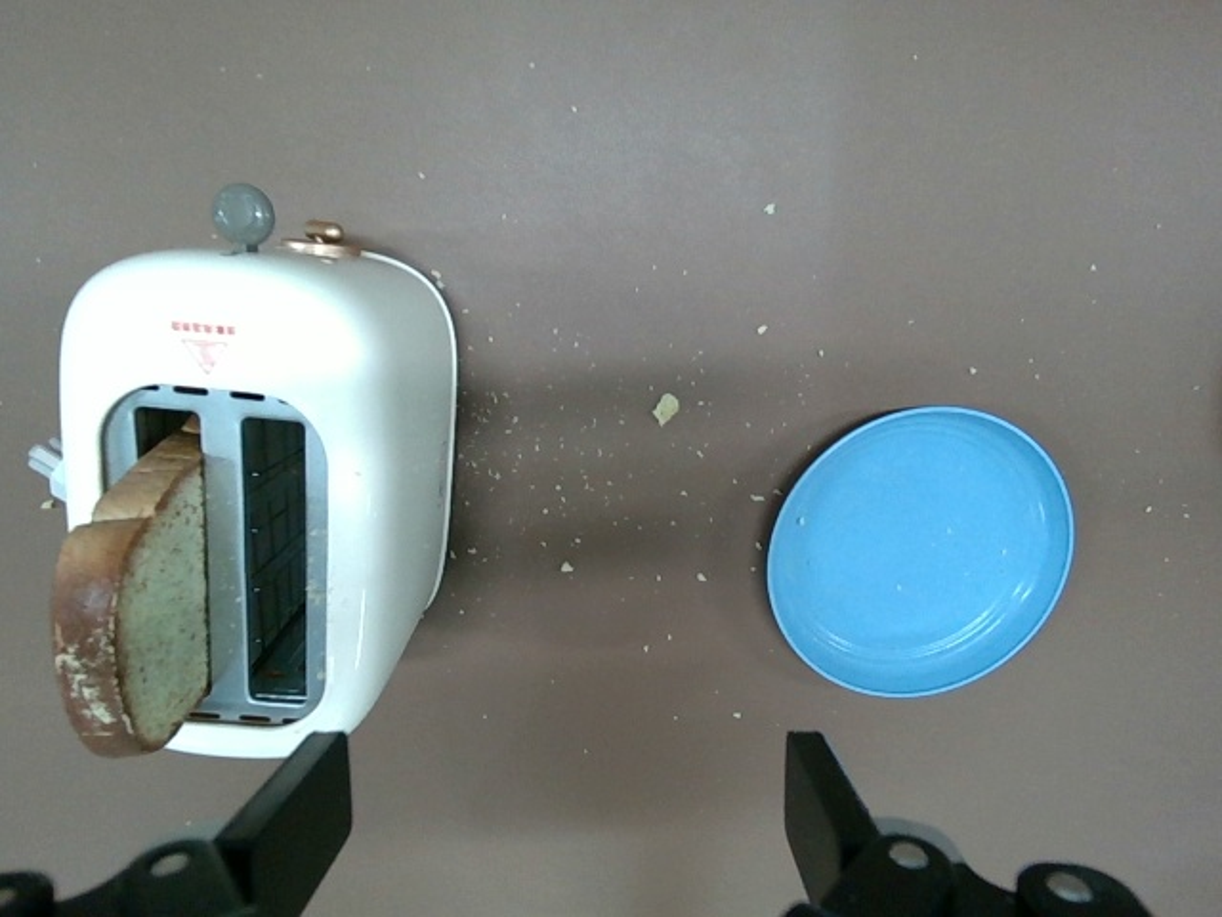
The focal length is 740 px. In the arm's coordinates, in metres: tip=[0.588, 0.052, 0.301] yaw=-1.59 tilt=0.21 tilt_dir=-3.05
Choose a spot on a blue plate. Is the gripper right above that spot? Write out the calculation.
Blue plate: at (923, 549)
Where the gripper would land: (587, 423)
Error right in the image ≈ 0.218 m
Error up in the image ≈ -0.091 m
Image right, in the arm's axes = (cos(yaw), sin(yaw)) = (cos(-1.59), sin(-1.59)) = (-0.019, -1.000)
Image up, in the arm's axes = (-sin(yaw), cos(yaw)) = (1.000, -0.019)
Move = error right × image right + error up × image up = 0.218 × (-0.019, -1.000) + (-0.091) × (1.000, -0.019) = (-0.095, -0.216) m
Target = tip + move = (0.588, 0.052) + (-0.095, -0.216) = (0.493, -0.164) m
Distance to move = √((-0.095)² + (-0.216)²) = 0.236 m
Lined up (within 0.02 m)? 0.236 ≥ 0.02, so no
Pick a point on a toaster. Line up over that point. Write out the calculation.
Toaster: at (308, 352)
Where the gripper would land: (587, 423)
Error right in the image ≈ -0.103 m
Error up in the image ≈ 0.069 m
Image right, in the arm's axes = (cos(yaw), sin(yaw)) = (cos(-1.59), sin(-1.59)) = (-0.019, -1.000)
Image up, in the arm's axes = (-sin(yaw), cos(yaw)) = (1.000, -0.019)
Move = error right × image right + error up × image up = -0.103 × (-0.019, -1.000) + 0.069 × (1.000, -0.019) = (0.071, 0.102) m
Target = tip + move = (0.588, 0.052) + (0.071, 0.102) = (0.659, 0.154) m
Distance to move = √(0.071² + 0.102²) = 0.124 m
Lined up before moving (within 0.02 m)? 0.124 ≥ 0.02, so no
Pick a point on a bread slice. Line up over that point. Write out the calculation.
Bread slice: at (128, 600)
Where the gripper would land: (587, 423)
Error right in the image ≈ -0.154 m
Error up in the image ≈ -0.006 m
Image right, in the arm's axes = (cos(yaw), sin(yaw)) = (cos(-1.59), sin(-1.59)) = (-0.019, -1.000)
Image up, in the arm's axes = (-sin(yaw), cos(yaw)) = (1.000, -0.019)
Move = error right × image right + error up × image up = -0.154 × (-0.019, -1.000) + (-0.006) × (1.000, -0.019) = (-0.003, 0.154) m
Target = tip + move = (0.588, 0.052) + (-0.003, 0.154) = (0.585, 0.206) m
Distance to move = √((-0.003)² + 0.154²) = 0.154 m
Lined up before moving (within 0.02 m)? 0.154 ≥ 0.02, so no
